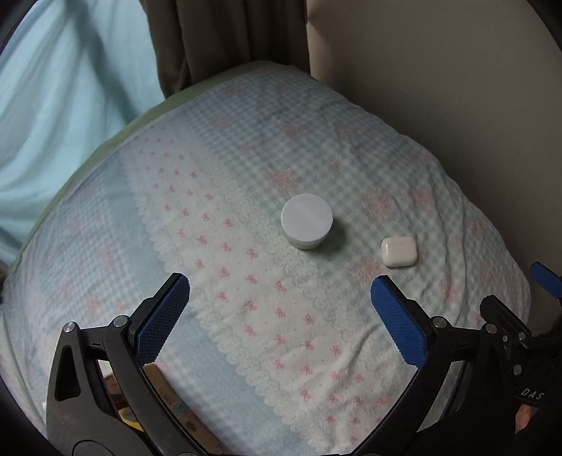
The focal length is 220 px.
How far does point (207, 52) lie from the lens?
1.522 feet

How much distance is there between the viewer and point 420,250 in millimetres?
289

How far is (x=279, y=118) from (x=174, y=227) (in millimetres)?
293

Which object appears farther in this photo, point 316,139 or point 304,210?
point 316,139

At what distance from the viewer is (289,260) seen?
30.1cm

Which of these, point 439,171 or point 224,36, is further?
point 224,36

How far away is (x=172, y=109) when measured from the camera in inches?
17.79

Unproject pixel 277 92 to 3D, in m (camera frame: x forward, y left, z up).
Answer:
(0.454, 0.009, 0.290)

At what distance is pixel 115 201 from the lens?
353 millimetres

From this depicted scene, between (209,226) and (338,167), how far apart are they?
233 millimetres

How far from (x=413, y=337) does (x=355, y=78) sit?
2.318 ft

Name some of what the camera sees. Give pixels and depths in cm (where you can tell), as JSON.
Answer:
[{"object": "small white earbud case", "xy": [399, 252], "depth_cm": 27.6}, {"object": "box", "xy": [169, 393]}, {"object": "white lid", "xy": [306, 222], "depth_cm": 28.0}]

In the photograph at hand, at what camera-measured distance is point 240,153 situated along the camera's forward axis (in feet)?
1.246

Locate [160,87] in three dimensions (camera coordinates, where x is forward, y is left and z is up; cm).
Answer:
(51.3, 37.7, 40.0)

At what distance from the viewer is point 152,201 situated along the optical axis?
0.348 meters

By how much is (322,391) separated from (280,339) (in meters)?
0.101

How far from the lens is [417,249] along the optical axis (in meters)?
0.278

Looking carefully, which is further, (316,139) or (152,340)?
(316,139)
